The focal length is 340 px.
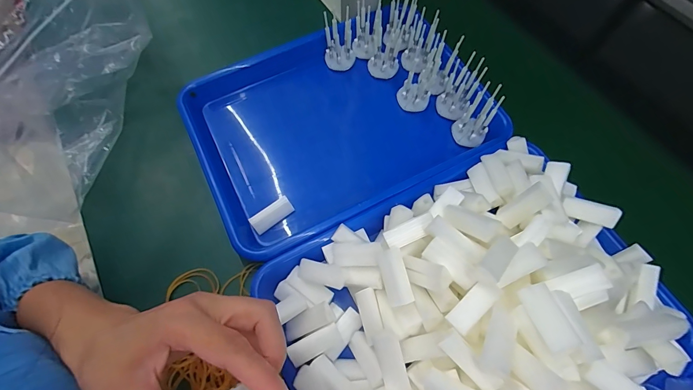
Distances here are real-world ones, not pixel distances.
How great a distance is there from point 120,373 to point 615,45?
1662 mm

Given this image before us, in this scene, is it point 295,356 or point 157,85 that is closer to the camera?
point 295,356

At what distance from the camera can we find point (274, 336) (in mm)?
209

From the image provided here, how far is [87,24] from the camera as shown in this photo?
0.412 metres

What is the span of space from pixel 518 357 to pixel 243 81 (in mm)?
409

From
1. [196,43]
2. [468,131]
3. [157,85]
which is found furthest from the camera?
[196,43]

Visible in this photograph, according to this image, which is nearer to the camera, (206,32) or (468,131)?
(468,131)

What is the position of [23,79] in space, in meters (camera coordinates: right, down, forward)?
(-0.389, -0.139, 0.410)

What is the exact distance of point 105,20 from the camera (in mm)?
414

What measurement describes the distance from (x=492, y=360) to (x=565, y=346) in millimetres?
48

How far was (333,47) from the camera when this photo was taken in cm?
43.6

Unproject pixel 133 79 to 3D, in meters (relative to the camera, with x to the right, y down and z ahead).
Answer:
(-0.279, -0.151, 0.446)

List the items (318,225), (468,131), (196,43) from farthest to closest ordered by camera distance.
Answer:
(196,43) → (468,131) → (318,225)

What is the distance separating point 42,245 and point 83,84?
0.225 metres

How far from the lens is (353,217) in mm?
338

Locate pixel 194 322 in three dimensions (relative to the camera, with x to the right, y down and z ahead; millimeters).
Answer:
(-86, 72, 193)

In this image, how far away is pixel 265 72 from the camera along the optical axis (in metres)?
0.440

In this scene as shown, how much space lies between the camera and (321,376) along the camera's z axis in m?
0.281

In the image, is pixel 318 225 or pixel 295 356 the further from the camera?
pixel 318 225

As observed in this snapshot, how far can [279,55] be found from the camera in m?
0.439

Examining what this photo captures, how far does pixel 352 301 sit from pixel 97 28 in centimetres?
44.9

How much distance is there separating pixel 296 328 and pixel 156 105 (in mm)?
339

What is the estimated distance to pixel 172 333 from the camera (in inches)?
7.52
